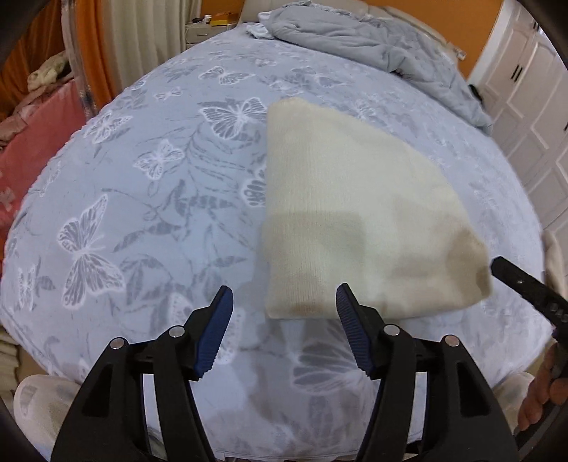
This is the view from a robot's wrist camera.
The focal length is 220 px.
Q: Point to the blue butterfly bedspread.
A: column 142, row 213
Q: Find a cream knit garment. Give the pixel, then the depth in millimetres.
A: column 355, row 220, 163 mm
